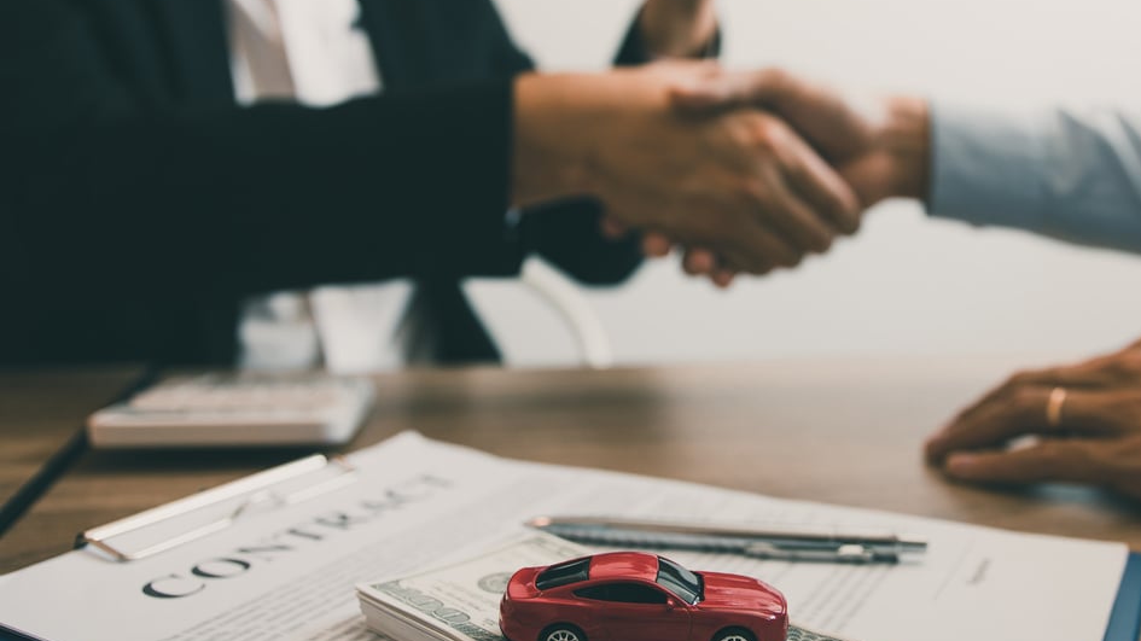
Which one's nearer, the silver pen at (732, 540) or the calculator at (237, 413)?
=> The silver pen.
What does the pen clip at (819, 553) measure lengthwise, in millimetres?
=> About 51mm.
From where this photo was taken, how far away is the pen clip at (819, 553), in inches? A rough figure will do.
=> The pen clip at (819, 553) sits about 17in away.
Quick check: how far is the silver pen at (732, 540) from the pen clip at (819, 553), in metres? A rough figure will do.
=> Straight line: 0.03m.
